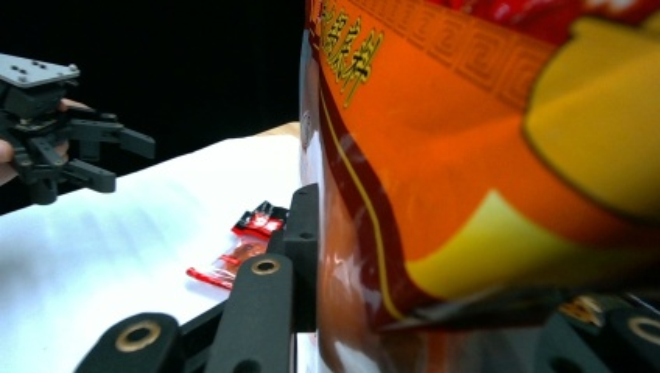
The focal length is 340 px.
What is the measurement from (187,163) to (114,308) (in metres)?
0.30

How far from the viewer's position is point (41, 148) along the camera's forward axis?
0.32 m

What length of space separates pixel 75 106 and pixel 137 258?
0.19 m

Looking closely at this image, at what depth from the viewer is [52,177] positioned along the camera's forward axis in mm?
316

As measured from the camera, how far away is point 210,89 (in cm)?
127.7

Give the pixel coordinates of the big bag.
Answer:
(481, 170)

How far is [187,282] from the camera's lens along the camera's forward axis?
393mm

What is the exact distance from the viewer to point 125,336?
6.0 centimetres

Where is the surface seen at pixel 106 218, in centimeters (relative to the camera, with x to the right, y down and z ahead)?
(-32.3, 4.4, 48.7)

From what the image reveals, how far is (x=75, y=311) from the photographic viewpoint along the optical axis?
14.22 inches

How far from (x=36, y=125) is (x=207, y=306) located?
0.25m

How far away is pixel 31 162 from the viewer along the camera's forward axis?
312 millimetres

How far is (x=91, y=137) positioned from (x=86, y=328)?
0.20 meters

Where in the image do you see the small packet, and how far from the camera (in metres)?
[245, 240], 0.423 metres

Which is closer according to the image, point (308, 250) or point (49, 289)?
point (308, 250)

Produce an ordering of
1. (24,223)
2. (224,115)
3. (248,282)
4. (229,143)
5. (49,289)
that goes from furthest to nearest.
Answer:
1. (224,115)
2. (229,143)
3. (24,223)
4. (49,289)
5. (248,282)

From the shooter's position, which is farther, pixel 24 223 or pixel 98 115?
pixel 24 223

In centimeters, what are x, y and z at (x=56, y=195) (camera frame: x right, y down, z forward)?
(-31.7, 0.8, 39.1)

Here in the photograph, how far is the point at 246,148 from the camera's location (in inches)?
25.79
